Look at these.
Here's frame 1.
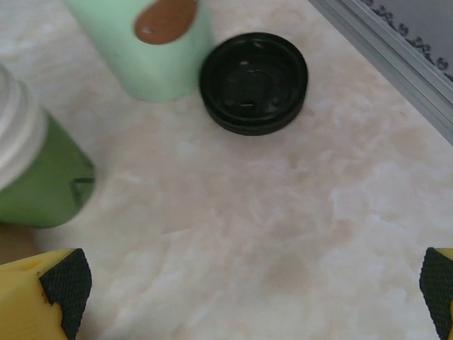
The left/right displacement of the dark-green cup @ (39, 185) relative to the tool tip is 0.134 m left.
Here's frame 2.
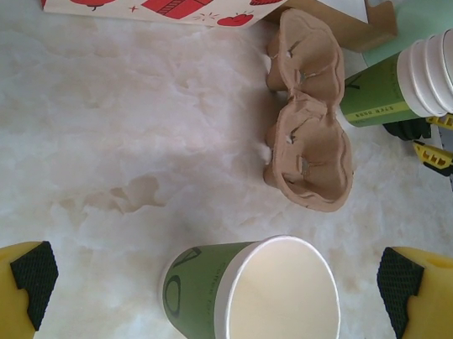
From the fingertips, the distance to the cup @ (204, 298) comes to 0.107 m.
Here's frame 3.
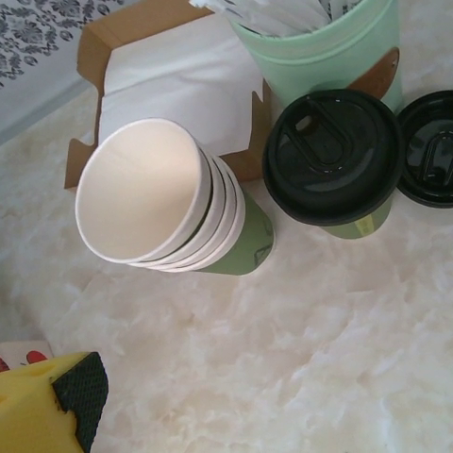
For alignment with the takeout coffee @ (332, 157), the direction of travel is right.
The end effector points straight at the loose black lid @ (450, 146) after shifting 0.134 m right and 0.004 m up.
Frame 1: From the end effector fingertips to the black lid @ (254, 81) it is 0.219 m.
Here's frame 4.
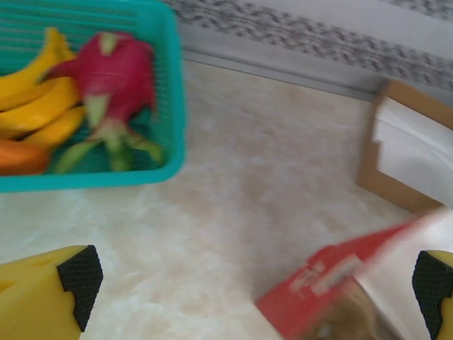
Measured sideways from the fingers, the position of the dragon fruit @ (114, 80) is 0.162 m left.
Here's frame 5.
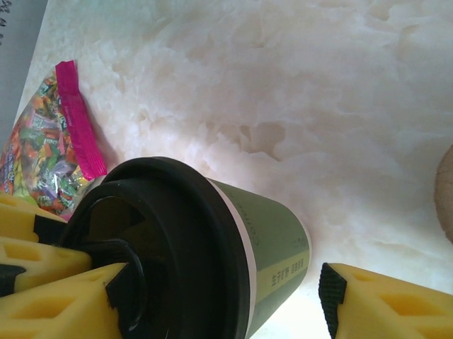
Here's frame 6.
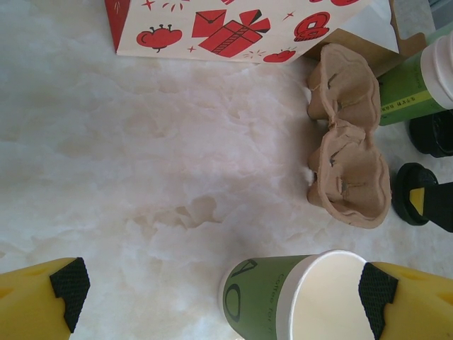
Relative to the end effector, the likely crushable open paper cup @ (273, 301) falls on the right.
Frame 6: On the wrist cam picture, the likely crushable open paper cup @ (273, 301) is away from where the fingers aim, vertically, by 0.069 m down.
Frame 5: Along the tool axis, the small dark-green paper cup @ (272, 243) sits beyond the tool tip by 0.019 m.
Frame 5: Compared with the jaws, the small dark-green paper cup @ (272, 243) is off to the right.
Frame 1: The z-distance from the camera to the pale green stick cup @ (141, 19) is 0.239 m.
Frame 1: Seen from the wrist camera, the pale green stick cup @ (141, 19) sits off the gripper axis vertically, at 0.041 m up.
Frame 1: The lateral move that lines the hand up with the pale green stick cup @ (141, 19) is 0.078 m left.
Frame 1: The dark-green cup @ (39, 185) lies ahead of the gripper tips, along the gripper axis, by 0.111 m.
